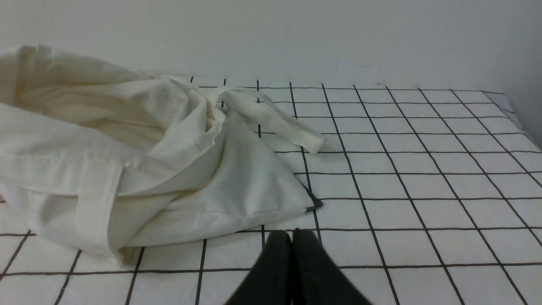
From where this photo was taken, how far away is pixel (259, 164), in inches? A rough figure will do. Estimated at 15in.
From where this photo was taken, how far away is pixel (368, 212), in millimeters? It's about 378mm away.
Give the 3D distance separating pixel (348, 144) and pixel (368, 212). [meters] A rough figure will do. approx 0.12m
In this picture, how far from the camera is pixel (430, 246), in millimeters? Depth: 348mm.
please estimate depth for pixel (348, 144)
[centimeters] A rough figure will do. 47cm, roughly.
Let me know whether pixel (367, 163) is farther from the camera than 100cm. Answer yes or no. no
